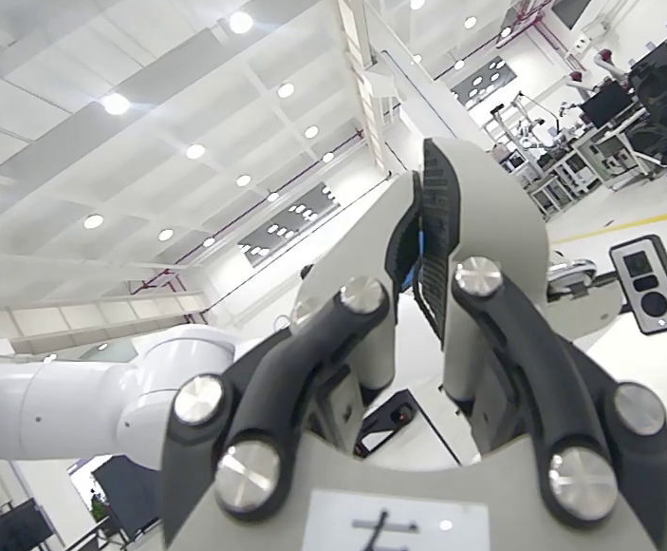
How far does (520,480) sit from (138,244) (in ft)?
20.982

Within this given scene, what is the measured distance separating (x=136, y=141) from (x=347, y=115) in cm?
276.5

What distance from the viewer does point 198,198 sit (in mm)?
5764

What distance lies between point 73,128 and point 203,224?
268.5cm

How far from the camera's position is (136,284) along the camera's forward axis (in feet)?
21.892

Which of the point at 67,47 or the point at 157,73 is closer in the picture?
the point at 67,47

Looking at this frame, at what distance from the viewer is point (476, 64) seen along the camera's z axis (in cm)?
584.9

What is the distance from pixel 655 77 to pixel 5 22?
5154 mm

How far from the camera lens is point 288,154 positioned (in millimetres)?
6017

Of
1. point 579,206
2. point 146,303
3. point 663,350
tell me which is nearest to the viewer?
point 663,350

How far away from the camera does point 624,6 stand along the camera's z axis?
4.945 metres

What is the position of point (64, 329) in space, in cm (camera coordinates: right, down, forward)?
(-315.0, 61.5, 581.4)

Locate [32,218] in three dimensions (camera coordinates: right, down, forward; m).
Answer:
(-2.824, -0.529, 4.448)

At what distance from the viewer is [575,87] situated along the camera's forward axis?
504.2cm

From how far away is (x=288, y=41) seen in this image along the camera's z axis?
4.100 metres

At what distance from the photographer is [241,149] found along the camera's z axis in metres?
5.367

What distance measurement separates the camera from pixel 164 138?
14.565ft

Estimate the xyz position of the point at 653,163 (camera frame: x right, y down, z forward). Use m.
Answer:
(3.352, -1.097, 4.274)

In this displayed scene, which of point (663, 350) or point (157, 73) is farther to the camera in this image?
point (157, 73)

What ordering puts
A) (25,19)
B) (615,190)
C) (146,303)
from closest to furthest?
(25,19), (615,190), (146,303)

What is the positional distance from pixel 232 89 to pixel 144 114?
86.2 centimetres

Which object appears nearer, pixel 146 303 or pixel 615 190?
pixel 615 190

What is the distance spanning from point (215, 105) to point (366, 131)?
2465 mm
